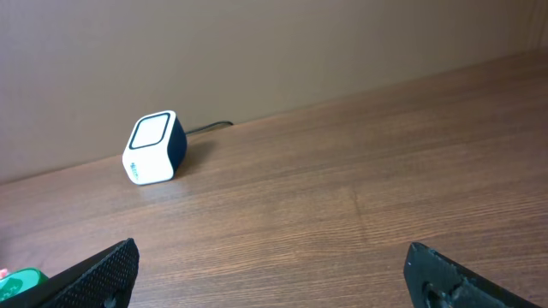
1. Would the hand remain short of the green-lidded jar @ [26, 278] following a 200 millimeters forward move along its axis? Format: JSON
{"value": false}
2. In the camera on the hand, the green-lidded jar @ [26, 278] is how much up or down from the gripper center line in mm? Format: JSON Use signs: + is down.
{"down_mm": 130}
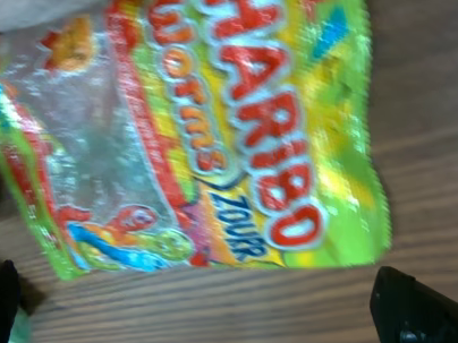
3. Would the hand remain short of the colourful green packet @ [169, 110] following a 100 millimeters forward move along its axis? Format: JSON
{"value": false}
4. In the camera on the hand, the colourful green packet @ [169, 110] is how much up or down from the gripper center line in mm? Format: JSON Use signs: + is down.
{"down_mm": -28}
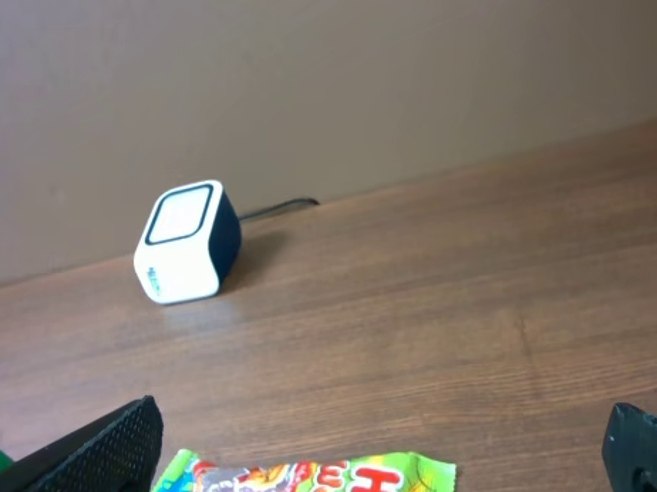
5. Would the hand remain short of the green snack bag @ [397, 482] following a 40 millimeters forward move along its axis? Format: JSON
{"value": true}
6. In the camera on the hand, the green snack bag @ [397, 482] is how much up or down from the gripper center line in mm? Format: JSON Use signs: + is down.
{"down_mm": 134}
